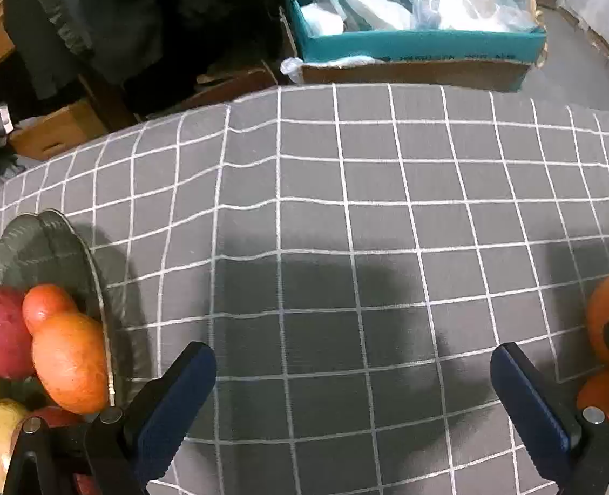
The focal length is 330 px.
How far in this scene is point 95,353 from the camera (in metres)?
0.15

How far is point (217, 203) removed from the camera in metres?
0.20

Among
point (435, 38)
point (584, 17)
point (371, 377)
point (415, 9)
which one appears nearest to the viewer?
point (371, 377)

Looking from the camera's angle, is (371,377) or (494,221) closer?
(371,377)

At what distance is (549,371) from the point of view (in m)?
0.15

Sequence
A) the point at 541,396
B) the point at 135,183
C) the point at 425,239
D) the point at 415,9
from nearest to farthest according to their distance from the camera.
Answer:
1. the point at 541,396
2. the point at 425,239
3. the point at 135,183
4. the point at 415,9

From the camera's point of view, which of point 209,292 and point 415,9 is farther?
point 415,9

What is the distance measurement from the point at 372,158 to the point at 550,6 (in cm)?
185.3

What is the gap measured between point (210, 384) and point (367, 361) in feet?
0.28

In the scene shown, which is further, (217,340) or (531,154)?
(531,154)

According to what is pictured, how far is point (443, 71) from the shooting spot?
363 mm

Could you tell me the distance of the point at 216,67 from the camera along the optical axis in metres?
0.68

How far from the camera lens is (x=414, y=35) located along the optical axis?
1.022 feet

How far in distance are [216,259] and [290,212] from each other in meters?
0.05

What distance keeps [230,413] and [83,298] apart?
147mm

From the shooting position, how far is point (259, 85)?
585mm

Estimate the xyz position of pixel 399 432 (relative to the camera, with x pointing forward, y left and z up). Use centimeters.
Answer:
(14.5, -4.5, -9.5)

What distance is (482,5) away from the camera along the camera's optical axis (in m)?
0.32

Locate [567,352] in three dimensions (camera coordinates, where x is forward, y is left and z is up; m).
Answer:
(0.155, -0.166, -0.069)

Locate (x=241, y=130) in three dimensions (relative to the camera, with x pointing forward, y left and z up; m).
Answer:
(0.219, 0.046, 0.080)

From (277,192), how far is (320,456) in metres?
0.15

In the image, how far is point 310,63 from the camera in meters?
0.35
